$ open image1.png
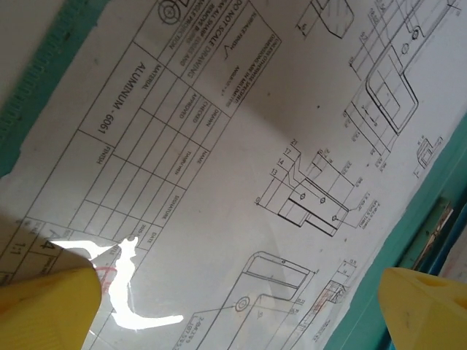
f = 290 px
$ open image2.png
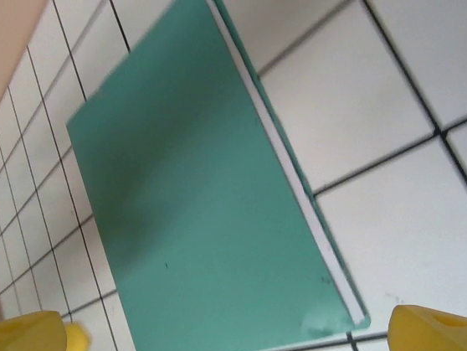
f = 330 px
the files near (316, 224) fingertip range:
5.9 inches
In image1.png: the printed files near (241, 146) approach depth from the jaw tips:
1.2 inches
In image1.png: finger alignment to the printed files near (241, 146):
right: 0.1 inches, up: 1.4 inches
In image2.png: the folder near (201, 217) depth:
11.6 inches
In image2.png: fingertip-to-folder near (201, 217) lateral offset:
left: 0.7 inches
